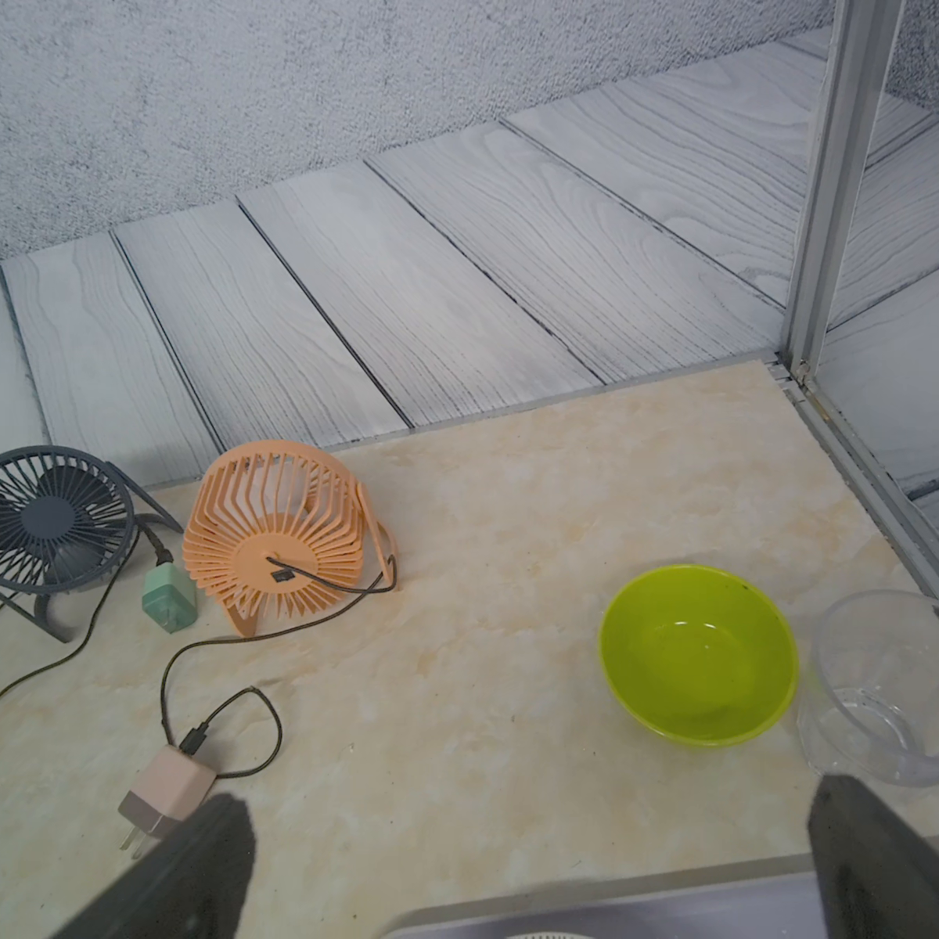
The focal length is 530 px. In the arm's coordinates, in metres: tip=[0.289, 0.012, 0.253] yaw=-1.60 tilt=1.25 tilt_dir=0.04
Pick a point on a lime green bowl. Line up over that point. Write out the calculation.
Lime green bowl: pixel (696, 640)
Going straight down, the gripper lands: below the picture
Gap right in the picture: about 0.080 m
Gap up in the picture: about 0.157 m
Picture right, in the arm's axes = (cos(yaw), sin(yaw)) = (cos(-1.60), sin(-1.60)) = (-0.029, -1.000)
Picture up, in the arm's axes = (-sin(yaw), cos(yaw)) = (1.000, -0.029)
Move = gap right * picture right + gap up * picture up = 0.080 * (-0.029, -1.000) + 0.157 * (1.000, -0.029) = (0.155, -0.085) m
New position = tip + move = (0.289, 0.012) + (0.155, -0.085) = (0.444, -0.073) m
Distance to move = sqrt(0.155^2 + (-0.085)^2) = 0.177 m
Lined up to begin with (within 0.02 m)? 0.177 >= 0.02, so no
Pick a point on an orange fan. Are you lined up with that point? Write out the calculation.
Orange fan: pixel (284, 506)
Going straight down, the gripper lands: below the picture
Gap right in the picture: about -0.187 m
Gap up in the picture: about 0.225 m
Picture right, in the arm's axes = (cos(yaw), sin(yaw)) = (cos(-1.60), sin(-1.60)) = (-0.029, -1.000)
Picture up, in the arm's axes = (-sin(yaw), cos(yaw)) = (1.000, -0.029)
Move = gap right * picture right + gap up * picture up = -0.187 * (-0.029, -1.000) + 0.225 * (1.000, -0.029) = (0.230, 0.180) m
New position = tip + move = (0.289, 0.012) + (0.230, 0.180) = (0.519, 0.192) m
Distance to move = sqrt(0.230^2 + 0.180^2) = 0.292 m
Lined up (within 0.02 m)? 0.292 >= 0.02, so no
